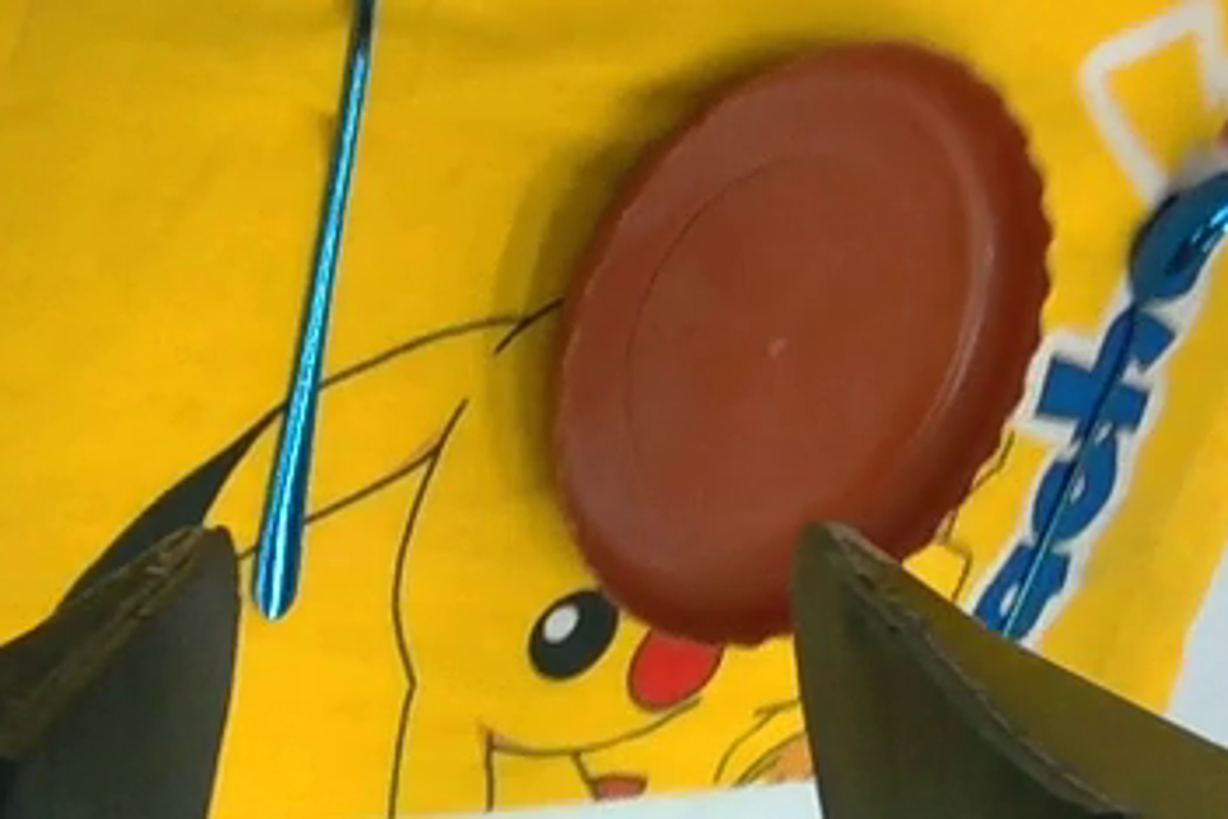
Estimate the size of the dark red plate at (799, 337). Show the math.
Physical size ≈ 17.2 cm
Opposite edges: (619, 602), (971, 75)
Size in the image = √((971 - 619)² + (602 - 75)²) = 634 px
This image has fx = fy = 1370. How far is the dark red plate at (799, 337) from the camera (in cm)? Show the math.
Depth = focal length · physical size / size in the image = 1370 · 17.2 / 634 = 37.2 cm
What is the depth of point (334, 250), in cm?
30.5
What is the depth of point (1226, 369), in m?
0.513
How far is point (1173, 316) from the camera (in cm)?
48.3
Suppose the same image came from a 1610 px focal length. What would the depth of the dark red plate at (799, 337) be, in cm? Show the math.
Depth = focal length · physical size / size in the image = 1610 · 17.2 / 634 = 43.7 cm
